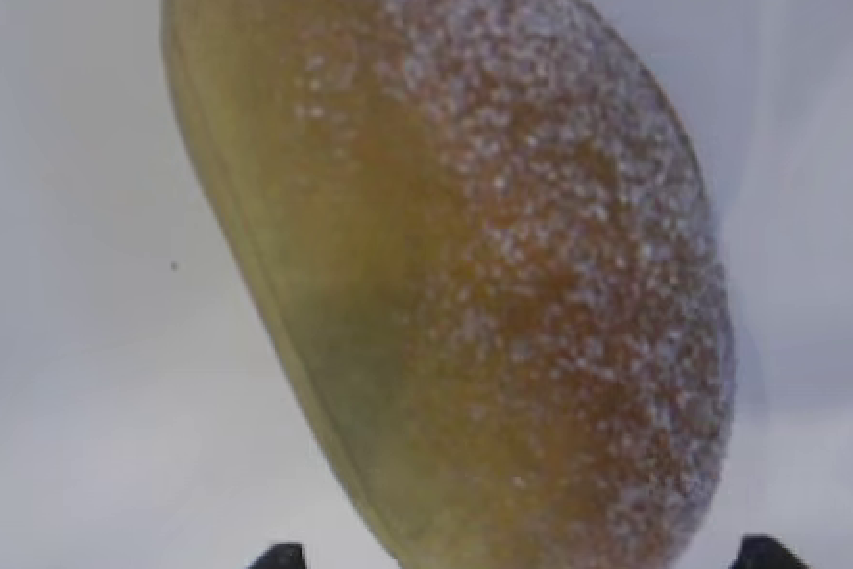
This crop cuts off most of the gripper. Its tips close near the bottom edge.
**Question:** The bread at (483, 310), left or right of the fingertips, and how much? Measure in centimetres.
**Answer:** left by 0.3cm

